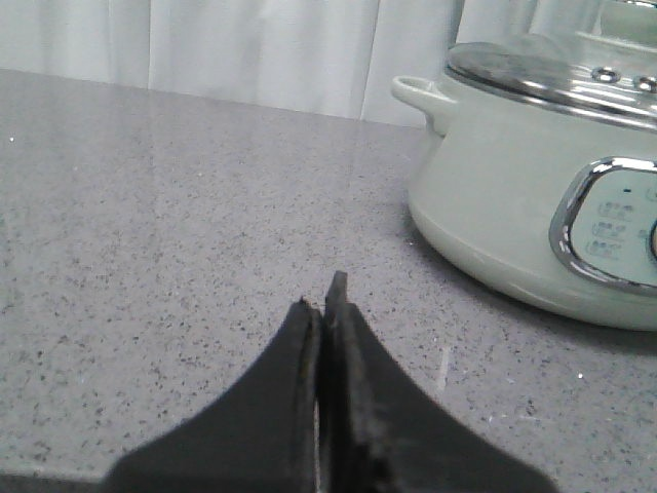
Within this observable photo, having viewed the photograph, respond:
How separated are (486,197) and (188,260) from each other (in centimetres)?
19.5

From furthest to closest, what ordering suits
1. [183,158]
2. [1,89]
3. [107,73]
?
1. [107,73]
2. [1,89]
3. [183,158]

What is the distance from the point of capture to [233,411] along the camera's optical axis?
0.235ft

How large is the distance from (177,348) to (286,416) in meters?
0.201

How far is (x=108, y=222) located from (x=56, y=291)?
3.57 inches

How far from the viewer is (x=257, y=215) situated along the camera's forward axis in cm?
41.1

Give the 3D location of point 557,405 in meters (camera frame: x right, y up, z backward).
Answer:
(0.115, -0.091, -0.255)

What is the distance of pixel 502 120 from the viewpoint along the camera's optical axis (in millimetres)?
298

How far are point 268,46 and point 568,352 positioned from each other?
58.2 cm

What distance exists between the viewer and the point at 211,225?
383mm

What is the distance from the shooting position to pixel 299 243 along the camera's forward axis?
37.5cm

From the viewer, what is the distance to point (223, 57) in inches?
28.57

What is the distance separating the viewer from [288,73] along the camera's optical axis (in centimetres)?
74.0

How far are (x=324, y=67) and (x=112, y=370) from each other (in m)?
0.588

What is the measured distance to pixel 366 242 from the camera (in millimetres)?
393

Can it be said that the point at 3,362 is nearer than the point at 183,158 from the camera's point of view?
Yes

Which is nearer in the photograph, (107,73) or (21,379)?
(21,379)

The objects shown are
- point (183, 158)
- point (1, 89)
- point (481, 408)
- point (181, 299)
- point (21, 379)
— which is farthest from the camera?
point (1, 89)

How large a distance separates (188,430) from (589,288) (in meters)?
0.280

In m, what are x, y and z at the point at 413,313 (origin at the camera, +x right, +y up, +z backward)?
(0.052, -0.056, -0.311)

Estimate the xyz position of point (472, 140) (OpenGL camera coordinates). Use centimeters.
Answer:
(9.0, 5.2, -31.7)

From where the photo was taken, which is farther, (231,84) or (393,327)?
(231,84)

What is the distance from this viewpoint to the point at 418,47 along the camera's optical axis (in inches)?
28.39
